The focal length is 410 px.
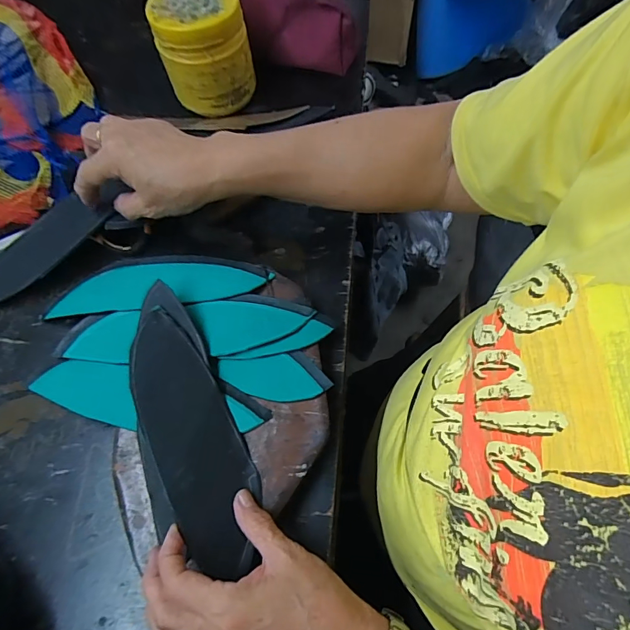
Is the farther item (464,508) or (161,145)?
(161,145)

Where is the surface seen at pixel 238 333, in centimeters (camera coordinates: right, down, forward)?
(-6.5, 1.8, 36.9)

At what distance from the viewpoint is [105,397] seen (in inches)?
14.23

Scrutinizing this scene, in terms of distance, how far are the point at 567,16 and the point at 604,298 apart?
1563 millimetres

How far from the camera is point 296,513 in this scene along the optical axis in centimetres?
32.6

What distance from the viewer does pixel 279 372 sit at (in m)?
0.358

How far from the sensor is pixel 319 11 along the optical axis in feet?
1.657

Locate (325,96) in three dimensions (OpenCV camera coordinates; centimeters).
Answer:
(1.6, -27.1, 55.1)

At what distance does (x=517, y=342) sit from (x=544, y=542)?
10.3 centimetres

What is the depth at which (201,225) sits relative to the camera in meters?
0.441

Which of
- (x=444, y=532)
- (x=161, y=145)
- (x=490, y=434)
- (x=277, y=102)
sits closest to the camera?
(x=490, y=434)

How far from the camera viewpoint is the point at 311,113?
1.577 feet

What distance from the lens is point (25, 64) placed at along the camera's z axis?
0.552 metres

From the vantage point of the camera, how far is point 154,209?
377mm

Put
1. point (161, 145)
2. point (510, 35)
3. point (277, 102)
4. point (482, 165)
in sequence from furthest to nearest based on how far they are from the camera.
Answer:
point (510, 35)
point (277, 102)
point (161, 145)
point (482, 165)

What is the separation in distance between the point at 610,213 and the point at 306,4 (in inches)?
17.94

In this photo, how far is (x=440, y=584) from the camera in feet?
1.000

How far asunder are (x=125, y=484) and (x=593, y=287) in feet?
1.136

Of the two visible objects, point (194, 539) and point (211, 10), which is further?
point (211, 10)

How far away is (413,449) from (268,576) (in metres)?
0.135

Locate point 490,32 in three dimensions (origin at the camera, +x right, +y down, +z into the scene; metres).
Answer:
(0.598, -0.938, 1.449)

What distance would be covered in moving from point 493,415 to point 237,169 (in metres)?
0.273

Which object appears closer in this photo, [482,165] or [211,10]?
[482,165]
